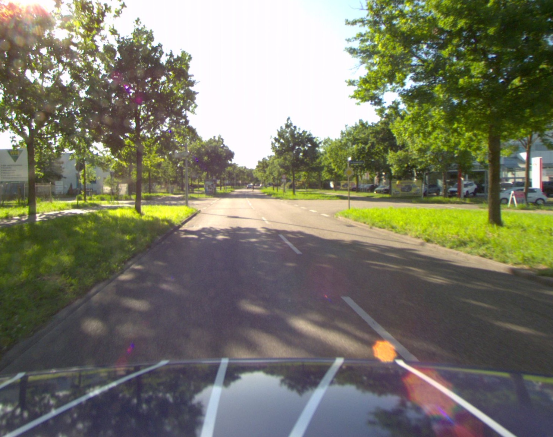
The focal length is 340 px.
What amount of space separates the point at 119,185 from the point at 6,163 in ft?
59.1

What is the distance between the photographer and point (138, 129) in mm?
14941

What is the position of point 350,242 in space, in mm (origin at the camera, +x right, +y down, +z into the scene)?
(2056, 665, 10561)

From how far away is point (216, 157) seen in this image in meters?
51.4

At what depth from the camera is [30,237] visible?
9.40m

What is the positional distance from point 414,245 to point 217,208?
16.9 m

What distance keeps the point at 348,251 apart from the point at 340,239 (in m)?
2.09

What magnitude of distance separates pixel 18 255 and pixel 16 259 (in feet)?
1.21

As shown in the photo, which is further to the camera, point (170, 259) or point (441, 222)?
point (441, 222)

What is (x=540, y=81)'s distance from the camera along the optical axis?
10.1 meters

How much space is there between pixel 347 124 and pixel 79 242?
168 feet

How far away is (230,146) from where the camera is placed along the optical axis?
225 feet

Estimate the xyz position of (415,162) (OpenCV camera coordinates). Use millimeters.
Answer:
(13882, -5936, 37209)

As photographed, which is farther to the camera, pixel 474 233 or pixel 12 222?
pixel 12 222

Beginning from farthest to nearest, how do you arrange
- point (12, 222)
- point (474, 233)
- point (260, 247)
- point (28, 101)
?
point (12, 222) > point (474, 233) > point (260, 247) > point (28, 101)

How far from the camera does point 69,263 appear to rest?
647cm

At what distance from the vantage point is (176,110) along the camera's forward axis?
16855 millimetres

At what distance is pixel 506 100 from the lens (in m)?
9.02

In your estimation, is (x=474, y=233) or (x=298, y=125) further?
(x=298, y=125)

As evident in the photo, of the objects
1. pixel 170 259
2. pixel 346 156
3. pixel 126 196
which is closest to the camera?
pixel 170 259

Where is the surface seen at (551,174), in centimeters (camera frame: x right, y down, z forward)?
(3270, -566, 4673)

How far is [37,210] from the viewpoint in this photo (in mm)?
17095

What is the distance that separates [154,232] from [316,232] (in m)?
5.64
